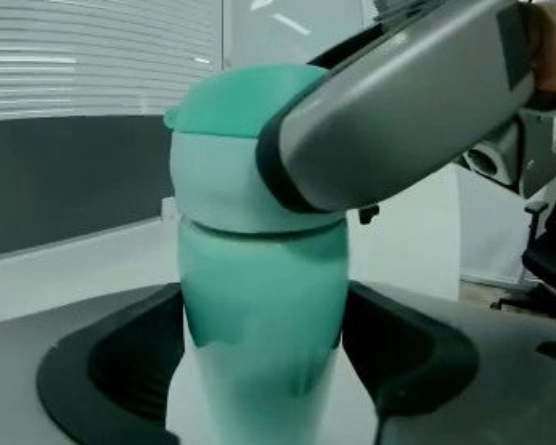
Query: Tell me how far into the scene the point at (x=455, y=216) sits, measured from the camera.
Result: 55.7 centimeters
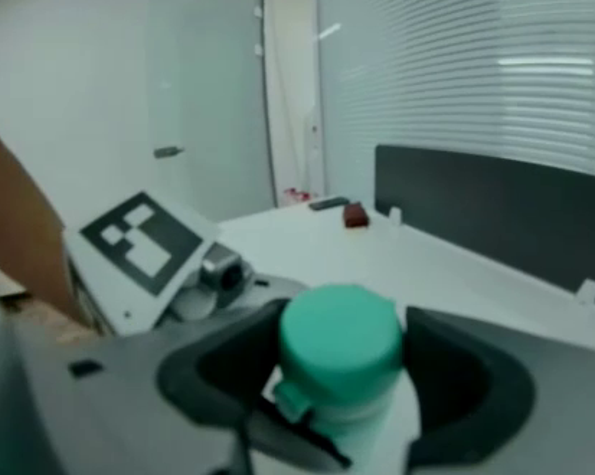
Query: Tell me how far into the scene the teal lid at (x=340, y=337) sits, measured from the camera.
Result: 8.6 centimeters
